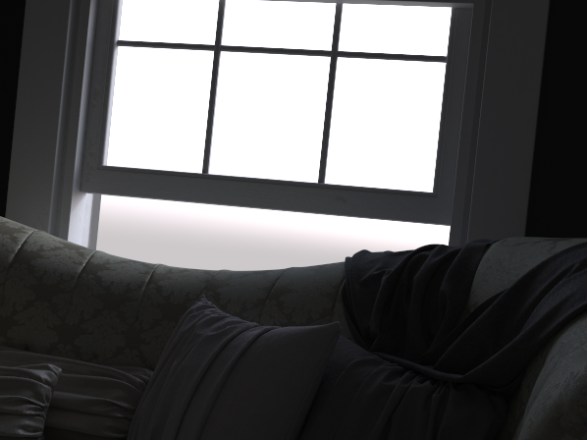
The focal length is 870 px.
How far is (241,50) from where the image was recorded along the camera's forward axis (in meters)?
3.13

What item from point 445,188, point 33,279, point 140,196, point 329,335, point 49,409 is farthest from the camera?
point 140,196

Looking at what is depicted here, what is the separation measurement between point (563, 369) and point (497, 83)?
1614mm

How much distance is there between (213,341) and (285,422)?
0.93 ft

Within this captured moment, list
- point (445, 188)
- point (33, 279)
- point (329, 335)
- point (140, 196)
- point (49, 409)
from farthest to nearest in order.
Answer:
point (140, 196), point (445, 188), point (33, 279), point (49, 409), point (329, 335)

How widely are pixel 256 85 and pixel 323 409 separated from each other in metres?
1.49

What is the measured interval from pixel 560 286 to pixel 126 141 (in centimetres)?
194

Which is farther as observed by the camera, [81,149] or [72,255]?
[81,149]

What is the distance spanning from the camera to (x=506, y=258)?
6.72 feet

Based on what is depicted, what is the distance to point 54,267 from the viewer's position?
8.54ft

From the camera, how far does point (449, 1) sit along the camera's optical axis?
9.40ft

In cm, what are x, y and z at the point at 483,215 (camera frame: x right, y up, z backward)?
(61, 1, -275)

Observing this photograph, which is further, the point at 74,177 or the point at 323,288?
the point at 74,177

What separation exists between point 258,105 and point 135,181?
1.71 ft

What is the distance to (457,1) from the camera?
2859 millimetres

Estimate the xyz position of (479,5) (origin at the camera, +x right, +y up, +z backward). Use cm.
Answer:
(60, 69, -284)

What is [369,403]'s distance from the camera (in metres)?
1.89

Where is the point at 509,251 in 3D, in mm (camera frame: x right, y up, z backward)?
(522, -76, -2073)

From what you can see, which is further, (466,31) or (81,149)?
(81,149)

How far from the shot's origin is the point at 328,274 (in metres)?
2.41

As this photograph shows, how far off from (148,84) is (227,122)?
335 mm

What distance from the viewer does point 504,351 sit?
1.70 meters

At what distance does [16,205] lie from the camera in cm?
322
